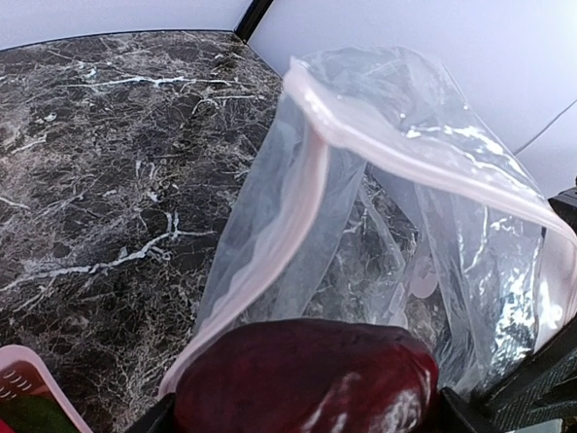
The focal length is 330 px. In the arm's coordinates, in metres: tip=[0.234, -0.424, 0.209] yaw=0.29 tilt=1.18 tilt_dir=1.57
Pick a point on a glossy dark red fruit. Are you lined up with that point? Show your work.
Glossy dark red fruit: at (306, 394)
Where the gripper would land if it went straight down: (310, 411)
Offset right in the picture ≈ -0.020 m
Offset up in the picture ≈ -0.001 m
Picture right, in the arm's axes = (cos(yaw), sin(yaw)) = (cos(0.29), sin(0.29)) = (0.958, 0.286)
Picture up, in the arm's axes = (-sin(yaw), cos(yaw)) = (-0.286, 0.958)
Move = offset right × picture right + offset up × picture up = -0.020 × (0.958, 0.286) + (-0.001) × (-0.286, 0.958) = (-0.019, -0.007) m
Target = tip + move = (0.234, -0.424) + (-0.019, -0.007) = (0.215, -0.431) m
Length of the move = √((-0.019)² + (-0.007)²) = 0.02025 m
Lined up (within 0.02 m)? 0.02025 ≥ 0.02, so no
